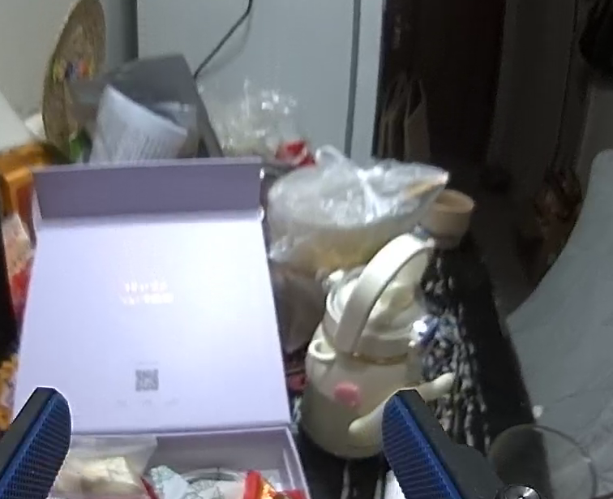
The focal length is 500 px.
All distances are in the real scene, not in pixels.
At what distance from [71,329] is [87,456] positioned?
0.12 meters

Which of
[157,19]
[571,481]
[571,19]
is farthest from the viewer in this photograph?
[571,19]

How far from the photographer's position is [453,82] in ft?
11.57

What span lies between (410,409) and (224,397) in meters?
0.29

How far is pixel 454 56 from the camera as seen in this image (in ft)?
11.30

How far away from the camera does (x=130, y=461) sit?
0.32m

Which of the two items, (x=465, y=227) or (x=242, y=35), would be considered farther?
(x=242, y=35)

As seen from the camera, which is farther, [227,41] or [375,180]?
[227,41]

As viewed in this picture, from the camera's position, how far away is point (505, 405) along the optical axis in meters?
0.50

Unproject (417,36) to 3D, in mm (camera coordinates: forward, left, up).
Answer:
(3423, -870, 1566)

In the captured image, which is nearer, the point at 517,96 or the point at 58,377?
the point at 58,377

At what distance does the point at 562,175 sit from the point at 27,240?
245.6cm

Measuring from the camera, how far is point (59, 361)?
1.204ft

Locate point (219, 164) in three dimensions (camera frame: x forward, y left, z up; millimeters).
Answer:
(465, 82, 81)

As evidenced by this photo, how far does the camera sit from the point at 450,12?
130.18 inches

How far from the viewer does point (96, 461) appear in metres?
0.31

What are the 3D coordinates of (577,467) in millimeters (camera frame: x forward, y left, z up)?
(292, -198, -149)

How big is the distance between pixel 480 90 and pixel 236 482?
3.74 m

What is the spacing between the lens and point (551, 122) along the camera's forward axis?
2.81 m

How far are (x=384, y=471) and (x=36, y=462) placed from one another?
1.239ft

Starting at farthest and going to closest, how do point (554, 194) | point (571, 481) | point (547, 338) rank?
point (554, 194), point (547, 338), point (571, 481)

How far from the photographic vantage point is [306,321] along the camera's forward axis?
0.53 meters

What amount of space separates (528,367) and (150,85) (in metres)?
0.76
